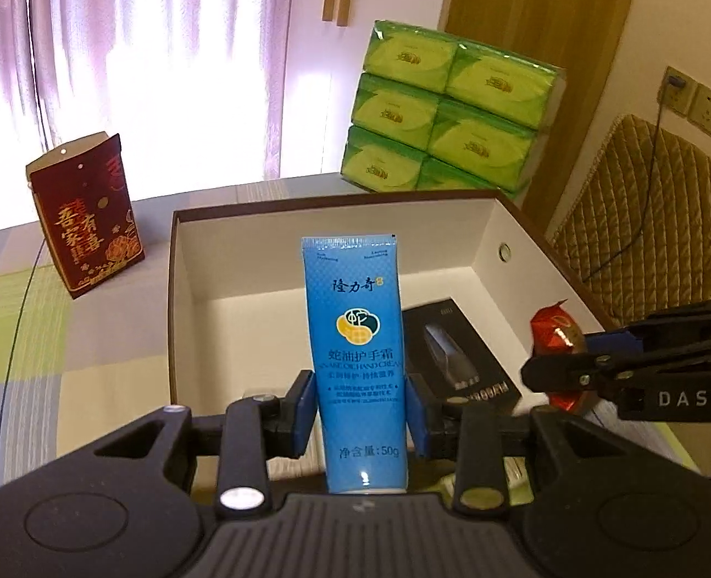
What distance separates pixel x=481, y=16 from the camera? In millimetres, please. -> 524 mm
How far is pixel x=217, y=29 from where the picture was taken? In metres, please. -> 1.031 m
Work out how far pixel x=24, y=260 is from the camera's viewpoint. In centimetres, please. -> 40.7 cm
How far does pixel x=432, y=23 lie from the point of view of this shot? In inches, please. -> 21.2 in
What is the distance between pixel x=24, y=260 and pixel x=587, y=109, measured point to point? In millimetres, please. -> 1109 mm
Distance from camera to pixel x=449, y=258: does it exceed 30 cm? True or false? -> True
